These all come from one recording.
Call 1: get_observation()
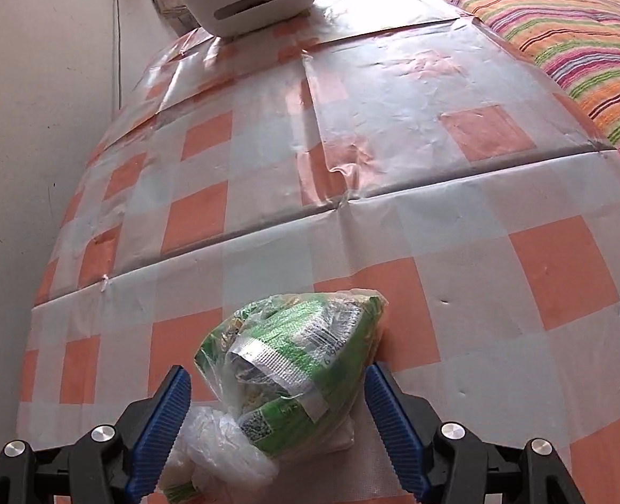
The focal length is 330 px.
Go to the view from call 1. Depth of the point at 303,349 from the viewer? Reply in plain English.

Close to 114 mm.

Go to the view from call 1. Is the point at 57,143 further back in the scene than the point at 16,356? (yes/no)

yes

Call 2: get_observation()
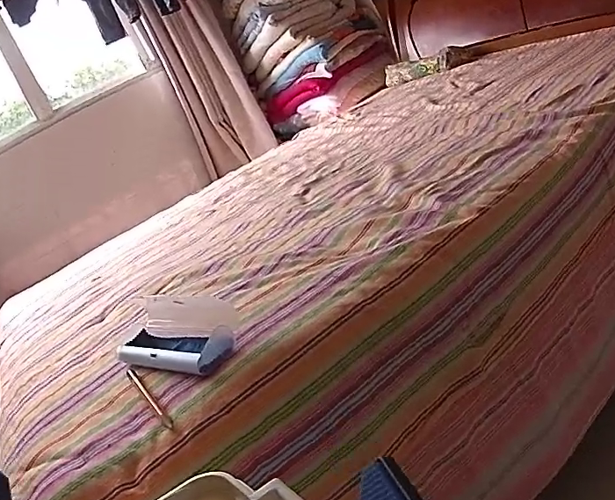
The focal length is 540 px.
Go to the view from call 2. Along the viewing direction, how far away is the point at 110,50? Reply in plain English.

That's 2844 mm.

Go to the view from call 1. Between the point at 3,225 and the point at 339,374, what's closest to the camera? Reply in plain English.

The point at 339,374 is closer to the camera.

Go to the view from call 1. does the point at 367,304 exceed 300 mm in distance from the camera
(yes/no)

no

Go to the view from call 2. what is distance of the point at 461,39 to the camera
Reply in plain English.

I'd say 2084 mm.

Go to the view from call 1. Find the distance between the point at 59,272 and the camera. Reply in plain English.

Roughly 278 mm.

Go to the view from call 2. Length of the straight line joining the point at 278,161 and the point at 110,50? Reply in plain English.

About 1836 mm.

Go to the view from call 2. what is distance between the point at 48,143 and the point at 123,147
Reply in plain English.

It's about 421 mm.

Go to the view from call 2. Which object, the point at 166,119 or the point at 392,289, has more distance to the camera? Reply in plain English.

The point at 166,119, it's more distant.

